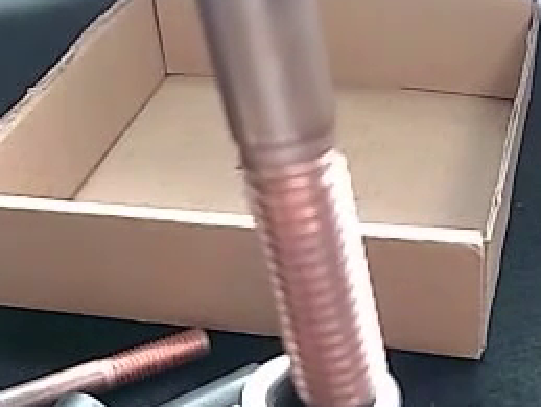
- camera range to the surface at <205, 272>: 270 mm
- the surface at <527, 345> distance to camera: 265 mm
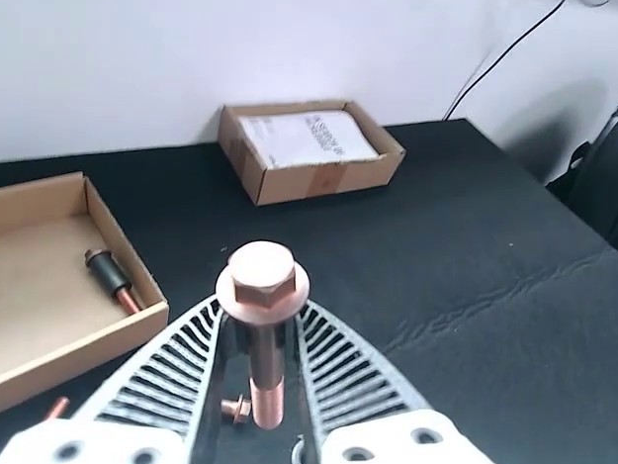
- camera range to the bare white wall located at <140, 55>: 408 mm
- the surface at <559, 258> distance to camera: 589 mm
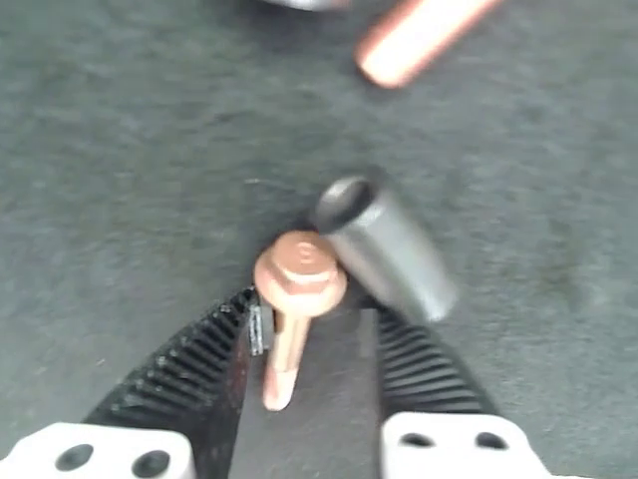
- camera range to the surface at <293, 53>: 95 mm
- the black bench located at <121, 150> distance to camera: 111 mm
